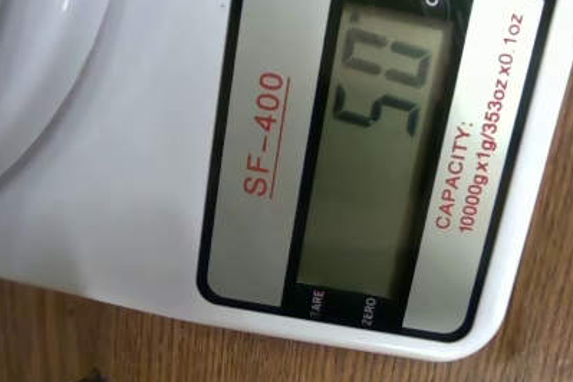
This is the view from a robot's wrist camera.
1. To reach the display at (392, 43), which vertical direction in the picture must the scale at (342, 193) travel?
up
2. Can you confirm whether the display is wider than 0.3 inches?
yep
